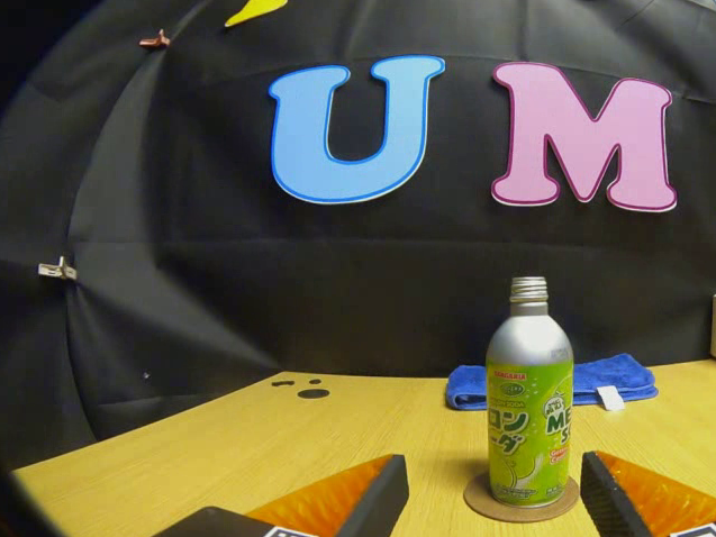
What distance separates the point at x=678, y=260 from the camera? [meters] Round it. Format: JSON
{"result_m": 0.53}

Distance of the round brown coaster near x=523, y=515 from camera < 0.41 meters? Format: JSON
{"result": true}

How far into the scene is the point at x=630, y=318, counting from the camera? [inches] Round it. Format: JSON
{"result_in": 22}

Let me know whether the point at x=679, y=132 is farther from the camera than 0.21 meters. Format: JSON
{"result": true}

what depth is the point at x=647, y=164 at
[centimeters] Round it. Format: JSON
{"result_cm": 51}

